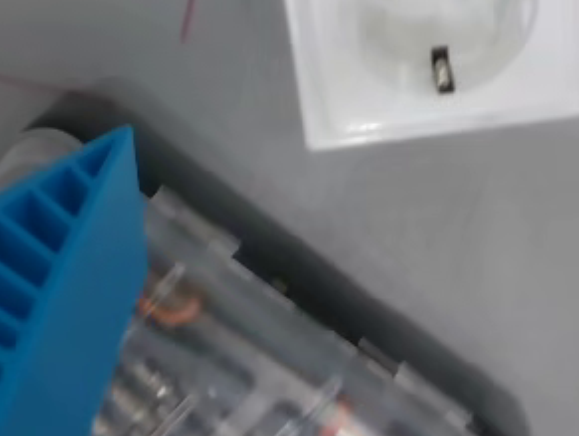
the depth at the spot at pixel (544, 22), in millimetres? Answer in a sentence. The depth of the spot at pixel (544, 22) is 238 mm.
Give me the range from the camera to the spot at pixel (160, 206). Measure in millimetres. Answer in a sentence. The spot at pixel (160, 206) has a depth from the camera of 298 mm.
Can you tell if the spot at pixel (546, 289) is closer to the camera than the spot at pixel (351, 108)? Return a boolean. False
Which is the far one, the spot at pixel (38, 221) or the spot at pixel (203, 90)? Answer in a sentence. Out of the spot at pixel (38, 221) and the spot at pixel (203, 90), the one further from the camera is the spot at pixel (203, 90).
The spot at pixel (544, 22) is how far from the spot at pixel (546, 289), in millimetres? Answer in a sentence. The Euclidean distance from the spot at pixel (546, 289) to the spot at pixel (544, 22) measures 103 mm.
